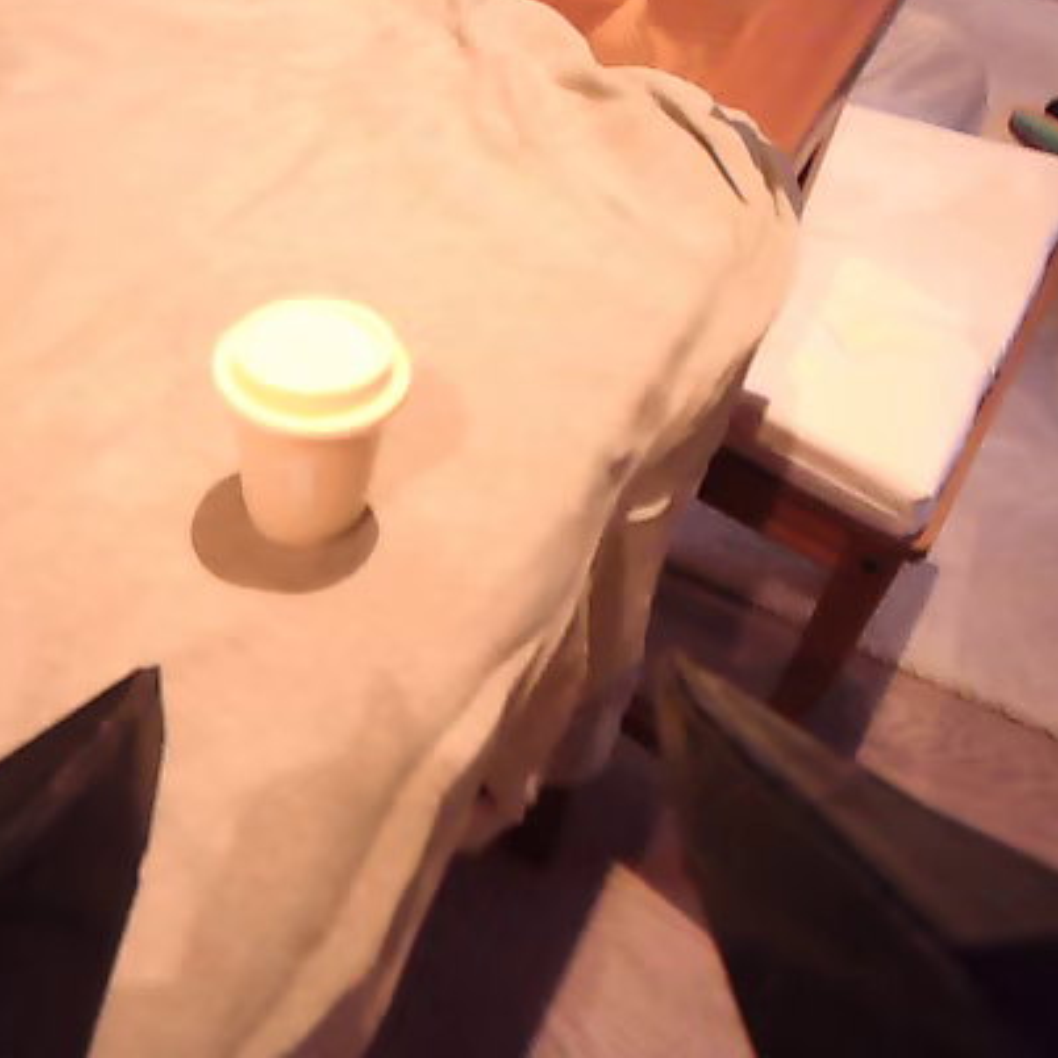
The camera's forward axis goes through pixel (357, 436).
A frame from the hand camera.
Operator: I need the 3D location of the coffee cup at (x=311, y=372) in the camera's coordinate frame (x right, y down, z forward). What is it in mm?
Robot: (-8, -11, 211)
